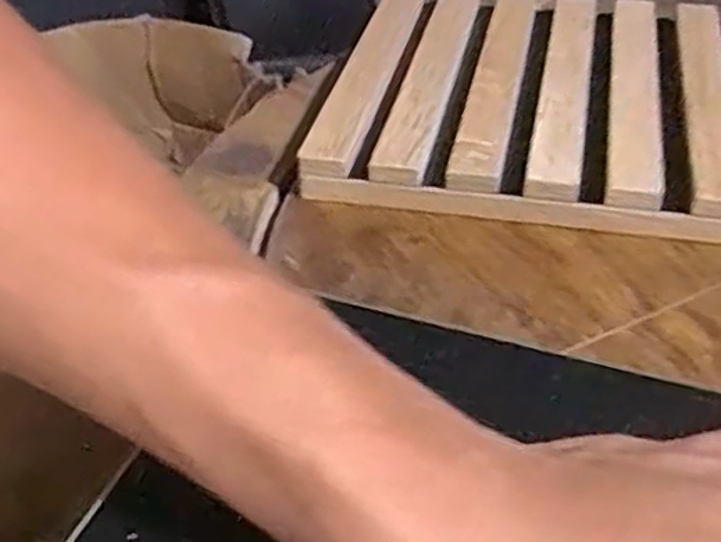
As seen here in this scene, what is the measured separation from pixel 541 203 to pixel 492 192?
19mm

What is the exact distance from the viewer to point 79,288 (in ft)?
0.569

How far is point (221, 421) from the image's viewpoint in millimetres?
169

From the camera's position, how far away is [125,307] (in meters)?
0.172

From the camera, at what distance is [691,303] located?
30.0 centimetres

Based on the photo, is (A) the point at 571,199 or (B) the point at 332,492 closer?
(B) the point at 332,492

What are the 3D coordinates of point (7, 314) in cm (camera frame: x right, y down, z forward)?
(-7.2, 0.9, 17.8)

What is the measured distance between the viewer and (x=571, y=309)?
30.3cm

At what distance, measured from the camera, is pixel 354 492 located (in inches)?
6.43

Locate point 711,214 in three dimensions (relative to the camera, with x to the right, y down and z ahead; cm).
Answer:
(13.0, -2.1, 31.6)

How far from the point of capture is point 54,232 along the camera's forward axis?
17.5 centimetres

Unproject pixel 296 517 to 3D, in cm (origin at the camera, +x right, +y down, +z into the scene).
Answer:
(-1.2, 4.8, 16.8)

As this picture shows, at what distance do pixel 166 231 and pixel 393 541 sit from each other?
7.8 centimetres

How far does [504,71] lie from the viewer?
1.263ft

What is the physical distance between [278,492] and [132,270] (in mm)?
53

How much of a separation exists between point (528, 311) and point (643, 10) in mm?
200

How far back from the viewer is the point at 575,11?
437 mm

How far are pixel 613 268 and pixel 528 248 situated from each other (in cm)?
3.3

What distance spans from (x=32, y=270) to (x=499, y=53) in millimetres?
279

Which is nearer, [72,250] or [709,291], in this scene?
[72,250]

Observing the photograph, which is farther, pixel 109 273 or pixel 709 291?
pixel 709 291
